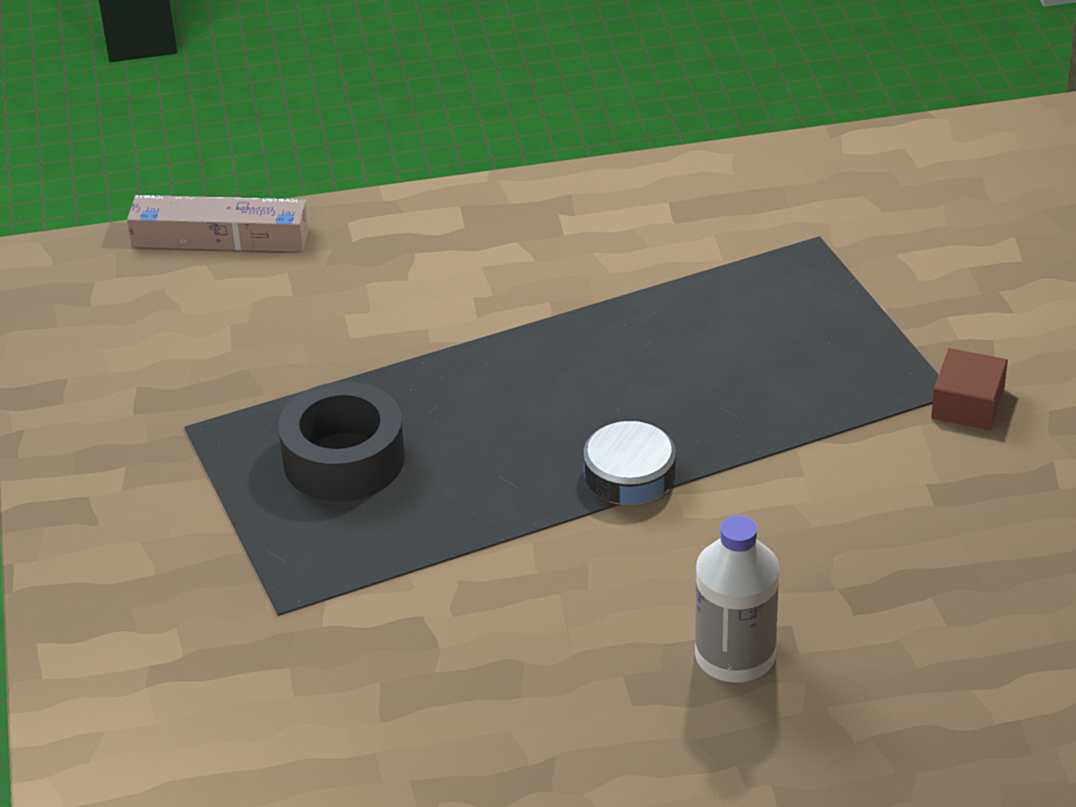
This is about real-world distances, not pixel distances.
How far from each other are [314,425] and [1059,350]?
0.731 m

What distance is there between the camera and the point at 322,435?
8.046 feet

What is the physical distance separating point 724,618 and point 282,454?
0.486m

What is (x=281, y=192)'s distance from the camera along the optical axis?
155.56 inches

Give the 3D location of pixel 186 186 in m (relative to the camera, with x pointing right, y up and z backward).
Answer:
(-0.541, 0.334, -3.969)

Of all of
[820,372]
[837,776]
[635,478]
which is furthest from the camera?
[820,372]

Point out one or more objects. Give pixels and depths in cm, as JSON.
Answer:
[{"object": "can", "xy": [629, 463], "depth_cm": 236.4}, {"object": "box", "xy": [218, 223], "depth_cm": 266.3}]

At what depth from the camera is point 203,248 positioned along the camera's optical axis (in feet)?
8.814

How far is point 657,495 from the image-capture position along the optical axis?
2.370 m

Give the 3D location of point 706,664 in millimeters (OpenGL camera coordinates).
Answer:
(144, -224, -2211)

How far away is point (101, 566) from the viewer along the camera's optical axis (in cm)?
233.9

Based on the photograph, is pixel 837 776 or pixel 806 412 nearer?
pixel 837 776

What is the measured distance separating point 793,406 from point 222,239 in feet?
2.079

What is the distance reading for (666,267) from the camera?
264.0cm

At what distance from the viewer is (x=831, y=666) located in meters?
2.217

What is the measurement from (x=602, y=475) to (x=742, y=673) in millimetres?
255

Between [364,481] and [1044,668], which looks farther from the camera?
[364,481]

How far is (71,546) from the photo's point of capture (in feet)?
7.741
